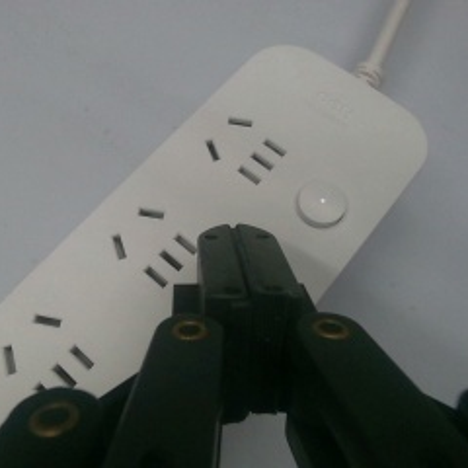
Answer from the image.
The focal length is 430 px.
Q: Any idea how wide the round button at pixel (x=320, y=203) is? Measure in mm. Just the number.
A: 14
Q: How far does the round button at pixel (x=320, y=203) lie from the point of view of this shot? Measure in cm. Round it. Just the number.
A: 12
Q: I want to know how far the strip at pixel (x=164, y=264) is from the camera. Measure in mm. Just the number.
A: 120
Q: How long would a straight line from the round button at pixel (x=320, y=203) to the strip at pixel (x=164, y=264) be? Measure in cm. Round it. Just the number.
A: 5
